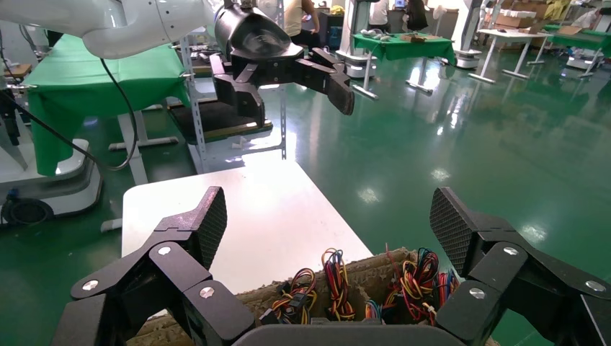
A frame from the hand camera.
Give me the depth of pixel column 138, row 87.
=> ~51.1 in
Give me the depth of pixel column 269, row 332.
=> ~2.5 in
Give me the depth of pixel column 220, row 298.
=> ~3.1 in
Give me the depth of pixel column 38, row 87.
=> ~43.1 in
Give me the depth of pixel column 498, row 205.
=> ~72.5 in
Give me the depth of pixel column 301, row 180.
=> ~38.4 in
